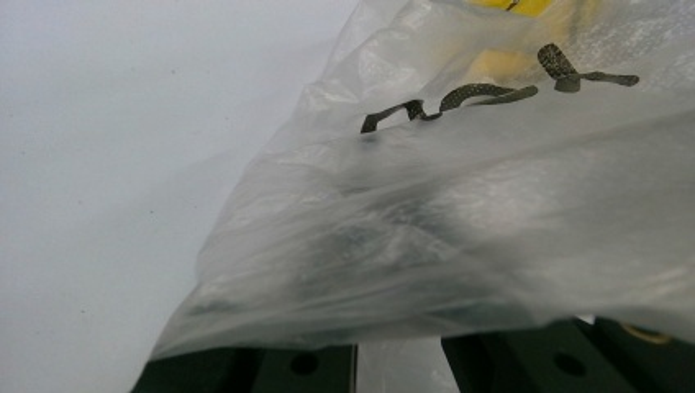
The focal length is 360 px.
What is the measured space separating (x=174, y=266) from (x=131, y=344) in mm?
22

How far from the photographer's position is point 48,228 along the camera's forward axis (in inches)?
3.83

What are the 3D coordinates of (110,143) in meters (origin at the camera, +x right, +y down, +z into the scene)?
(-0.073, -0.017, 0.109)

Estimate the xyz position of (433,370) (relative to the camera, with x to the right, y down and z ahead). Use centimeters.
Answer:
(2.1, 4.2, 8.5)

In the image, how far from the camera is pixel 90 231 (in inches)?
3.90

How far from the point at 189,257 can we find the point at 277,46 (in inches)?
3.32

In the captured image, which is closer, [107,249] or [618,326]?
[618,326]

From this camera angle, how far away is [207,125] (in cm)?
11.8

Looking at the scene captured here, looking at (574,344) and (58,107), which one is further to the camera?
(58,107)

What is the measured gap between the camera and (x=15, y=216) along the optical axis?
97 millimetres

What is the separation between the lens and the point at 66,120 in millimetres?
109

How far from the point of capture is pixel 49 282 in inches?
3.65

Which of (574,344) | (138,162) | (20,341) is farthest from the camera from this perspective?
(138,162)

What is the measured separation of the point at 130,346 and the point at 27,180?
5.7 centimetres

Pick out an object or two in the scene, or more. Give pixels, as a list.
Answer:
- film (458, 213)

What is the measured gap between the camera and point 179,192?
108 mm

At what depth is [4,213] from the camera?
0.097 metres

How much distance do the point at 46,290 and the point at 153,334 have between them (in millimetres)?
30
